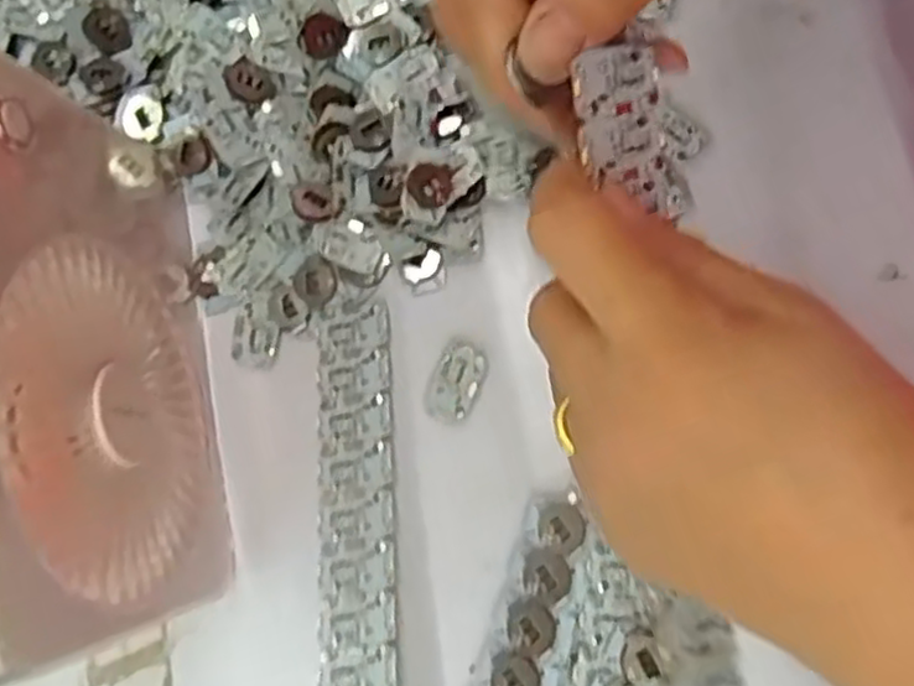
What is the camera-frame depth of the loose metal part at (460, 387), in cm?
33.4
